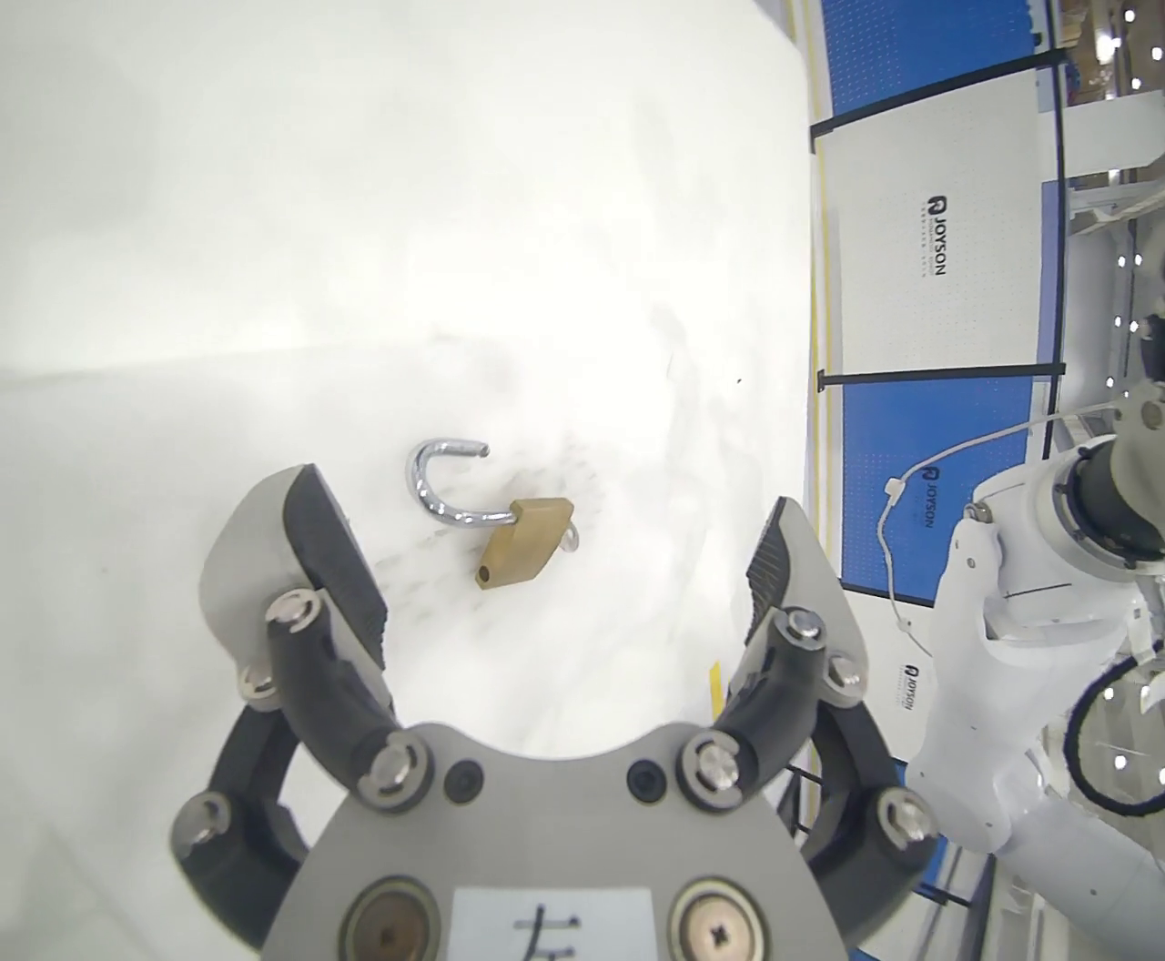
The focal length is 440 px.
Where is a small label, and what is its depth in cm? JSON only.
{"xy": [495, 922], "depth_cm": 4.6}
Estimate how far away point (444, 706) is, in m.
0.191
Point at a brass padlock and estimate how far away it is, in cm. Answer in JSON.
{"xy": [520, 549], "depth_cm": 19.1}
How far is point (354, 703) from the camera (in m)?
0.071
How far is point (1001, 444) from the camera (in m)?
2.389
